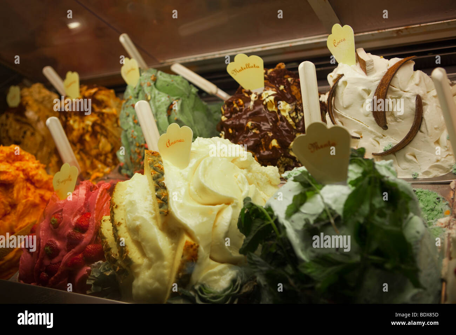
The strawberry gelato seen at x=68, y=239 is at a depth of 0.686 m.
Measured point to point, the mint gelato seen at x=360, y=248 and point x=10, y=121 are 0.785 m apart.
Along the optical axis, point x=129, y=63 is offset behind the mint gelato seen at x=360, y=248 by 0.452 m.
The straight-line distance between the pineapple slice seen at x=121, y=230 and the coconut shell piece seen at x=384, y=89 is 0.373 m.
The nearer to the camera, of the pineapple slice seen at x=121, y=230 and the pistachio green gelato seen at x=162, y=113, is the pineapple slice.
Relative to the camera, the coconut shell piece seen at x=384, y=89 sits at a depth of 0.701 m.
